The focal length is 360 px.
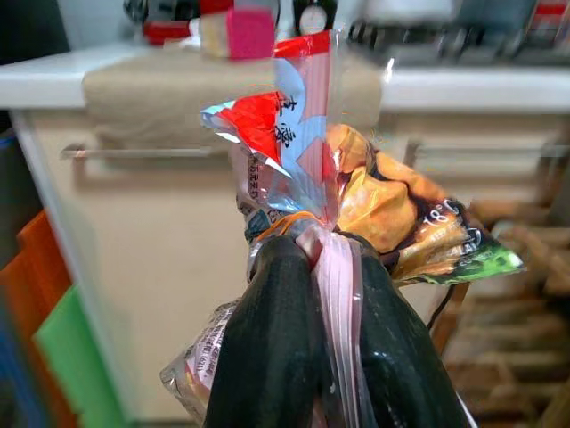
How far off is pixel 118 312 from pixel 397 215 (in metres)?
0.575

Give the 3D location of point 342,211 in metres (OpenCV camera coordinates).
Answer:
(0.018, 0.001, 0.112)

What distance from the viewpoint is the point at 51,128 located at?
0.418m

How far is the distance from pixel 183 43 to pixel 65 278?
1.601 feet

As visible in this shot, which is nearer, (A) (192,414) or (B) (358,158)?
(A) (192,414)

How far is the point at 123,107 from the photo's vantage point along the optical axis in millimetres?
393

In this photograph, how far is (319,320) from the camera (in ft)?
0.217

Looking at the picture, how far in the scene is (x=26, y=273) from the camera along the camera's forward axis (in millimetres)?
502

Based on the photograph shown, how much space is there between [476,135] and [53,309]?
655 mm

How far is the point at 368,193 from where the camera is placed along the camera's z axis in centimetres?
11.6

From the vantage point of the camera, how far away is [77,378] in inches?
23.64

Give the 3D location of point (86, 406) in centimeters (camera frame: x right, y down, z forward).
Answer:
(-34.9, 35.2, 63.3)

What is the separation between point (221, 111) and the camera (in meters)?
0.115

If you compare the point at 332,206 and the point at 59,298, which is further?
the point at 59,298

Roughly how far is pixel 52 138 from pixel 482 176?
54.8 centimetres

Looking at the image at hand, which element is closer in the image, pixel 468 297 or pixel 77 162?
pixel 77 162

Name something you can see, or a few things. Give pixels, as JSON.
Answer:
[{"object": "clear plastic food bag", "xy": [294, 143]}]

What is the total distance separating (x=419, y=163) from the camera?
470 mm
